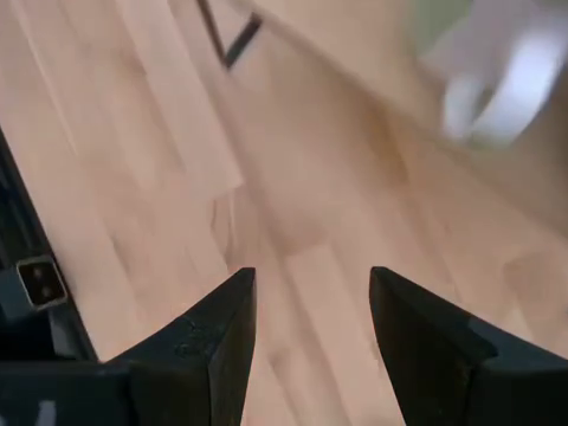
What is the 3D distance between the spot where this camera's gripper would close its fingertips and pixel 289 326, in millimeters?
260

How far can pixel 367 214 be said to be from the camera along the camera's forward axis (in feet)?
1.163

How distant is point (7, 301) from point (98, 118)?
0.578 ft

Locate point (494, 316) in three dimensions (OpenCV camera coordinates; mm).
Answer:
(192, 95, 350)

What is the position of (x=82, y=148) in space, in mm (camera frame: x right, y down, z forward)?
(-190, -61, 361)

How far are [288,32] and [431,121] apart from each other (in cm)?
9.3

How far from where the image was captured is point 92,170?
14.20 inches

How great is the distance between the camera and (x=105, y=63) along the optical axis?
36.2 centimetres

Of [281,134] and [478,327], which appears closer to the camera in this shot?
[478,327]

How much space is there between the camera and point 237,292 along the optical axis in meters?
0.087

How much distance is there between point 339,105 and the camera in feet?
1.169

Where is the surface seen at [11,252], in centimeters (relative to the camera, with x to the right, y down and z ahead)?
(-23.5, 3.4, 32.8)

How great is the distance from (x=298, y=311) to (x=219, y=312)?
0.290 metres

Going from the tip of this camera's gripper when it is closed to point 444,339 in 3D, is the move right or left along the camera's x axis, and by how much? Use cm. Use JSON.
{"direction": "right", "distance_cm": 1.8}

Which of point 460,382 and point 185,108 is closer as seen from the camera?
point 460,382

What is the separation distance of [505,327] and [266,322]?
0.717 ft

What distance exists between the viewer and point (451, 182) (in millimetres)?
353

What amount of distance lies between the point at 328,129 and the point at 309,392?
9.57 inches

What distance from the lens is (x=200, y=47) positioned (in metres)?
0.360

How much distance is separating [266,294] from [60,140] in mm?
242

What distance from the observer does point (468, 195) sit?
0.353 meters

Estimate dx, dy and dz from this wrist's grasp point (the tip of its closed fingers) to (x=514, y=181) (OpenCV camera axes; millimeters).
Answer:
(116, -37, 101)

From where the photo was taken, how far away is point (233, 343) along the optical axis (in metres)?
0.075

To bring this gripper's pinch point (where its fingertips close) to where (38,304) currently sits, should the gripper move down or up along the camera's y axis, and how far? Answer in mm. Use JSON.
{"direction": "down", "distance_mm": 57}

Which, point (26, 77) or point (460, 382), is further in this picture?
point (26, 77)
